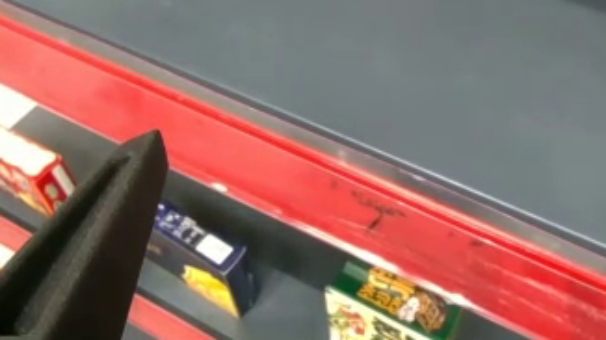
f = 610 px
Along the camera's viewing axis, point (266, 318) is 63.3 cm out.
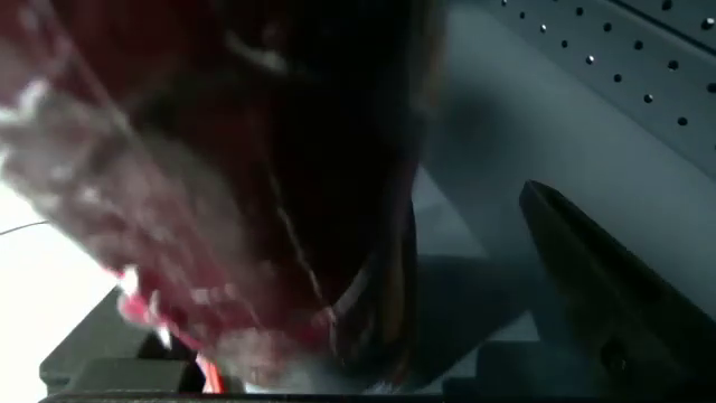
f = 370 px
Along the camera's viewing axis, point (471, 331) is 17.1 cm out.
